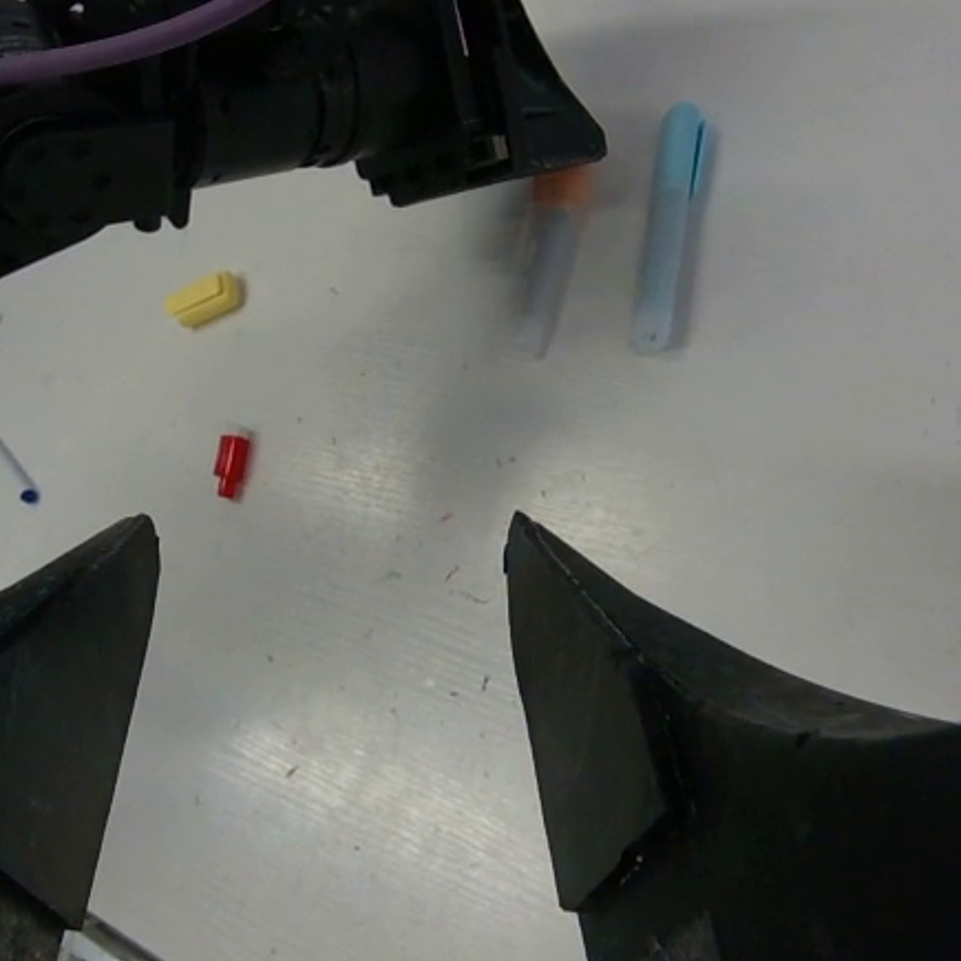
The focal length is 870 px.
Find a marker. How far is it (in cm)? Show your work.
Pixel: (681, 160)
Edge pixels: (651, 351), (690, 105)
Size in the image = √((690 − 651)² + (351 − 105)²) = 249 px
Real size ≈ 11.7 cm
Distance = focal length × real size / size in the image = 870 × 11.7 / 249 = 40.9 cm
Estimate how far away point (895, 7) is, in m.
0.382
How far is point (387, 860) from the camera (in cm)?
39.1
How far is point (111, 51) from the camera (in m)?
0.253
